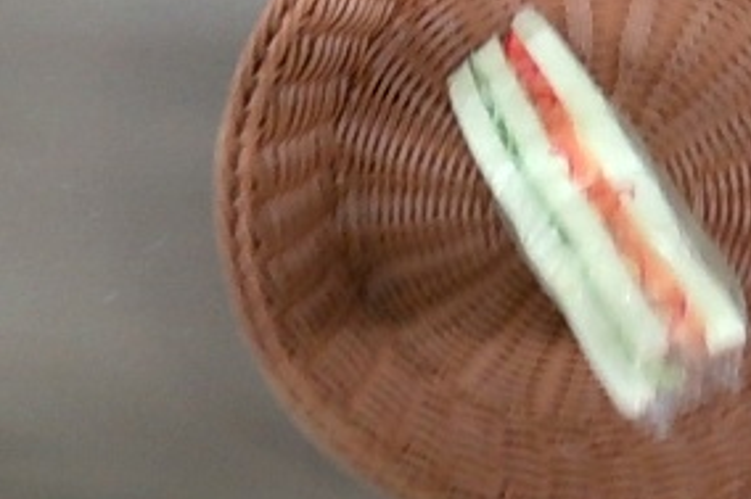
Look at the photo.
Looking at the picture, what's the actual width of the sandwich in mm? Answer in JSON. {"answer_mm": 53}
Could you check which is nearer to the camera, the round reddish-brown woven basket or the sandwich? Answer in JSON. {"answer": "sandwich"}
